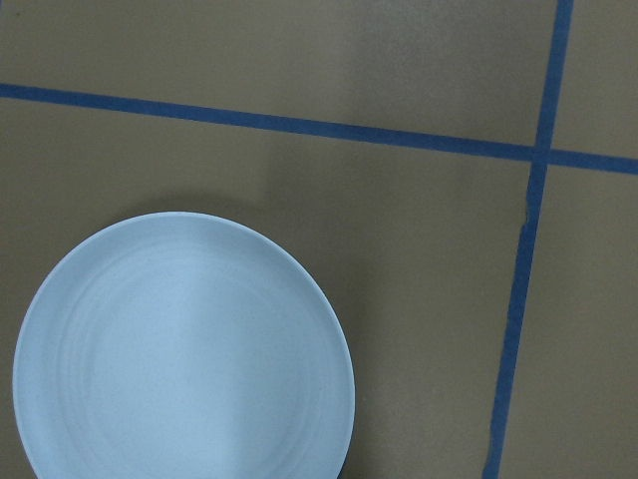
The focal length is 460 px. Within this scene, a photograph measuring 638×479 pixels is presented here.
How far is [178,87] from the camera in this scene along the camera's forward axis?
322mm

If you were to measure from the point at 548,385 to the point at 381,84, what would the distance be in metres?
0.225

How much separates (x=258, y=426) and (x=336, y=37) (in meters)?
0.268

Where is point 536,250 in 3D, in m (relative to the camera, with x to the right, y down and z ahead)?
(0.140, 0.008, 0.298)

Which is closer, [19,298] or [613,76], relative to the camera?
[613,76]

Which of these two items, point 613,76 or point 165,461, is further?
point 165,461

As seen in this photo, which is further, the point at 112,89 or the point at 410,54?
the point at 112,89

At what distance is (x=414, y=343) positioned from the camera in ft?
1.004

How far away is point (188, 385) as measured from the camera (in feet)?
1.039

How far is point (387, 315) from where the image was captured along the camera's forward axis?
1.011ft

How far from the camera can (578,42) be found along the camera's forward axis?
295mm

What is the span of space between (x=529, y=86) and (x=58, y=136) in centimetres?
32.6

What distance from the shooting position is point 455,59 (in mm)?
303

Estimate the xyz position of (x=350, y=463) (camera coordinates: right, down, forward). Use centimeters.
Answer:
(2.0, 15.2, 31.1)

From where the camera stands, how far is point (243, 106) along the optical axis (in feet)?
1.040

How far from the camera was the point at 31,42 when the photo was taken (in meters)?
0.333

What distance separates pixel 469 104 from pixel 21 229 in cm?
32.6

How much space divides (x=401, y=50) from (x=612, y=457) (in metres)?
0.297

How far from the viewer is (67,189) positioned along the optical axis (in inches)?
13.01

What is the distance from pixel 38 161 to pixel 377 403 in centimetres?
29.4

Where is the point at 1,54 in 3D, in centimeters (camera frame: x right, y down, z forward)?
(-23.3, -13.4, 33.5)
